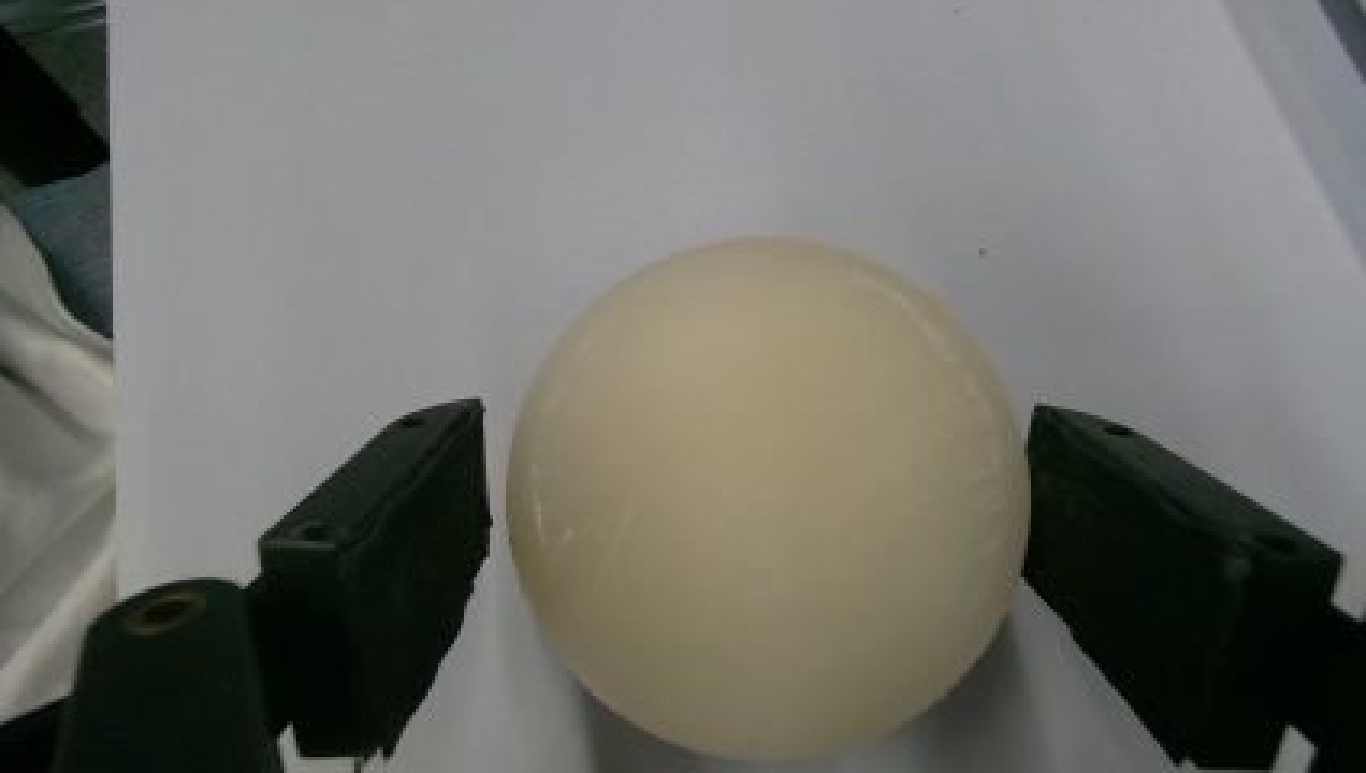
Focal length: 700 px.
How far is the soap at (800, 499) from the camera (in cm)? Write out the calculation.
Real span ≈ 6.0 cm
Edge pixels: (507, 499), (1029, 499)
Span in pixels = 1029 - 507 = 522 px
Depth = focal length × real span / span in pixels = 700 × 6.0 / 522 = 8.0 cm
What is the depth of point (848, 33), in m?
0.138
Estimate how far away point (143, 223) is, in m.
0.141
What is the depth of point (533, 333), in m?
0.128
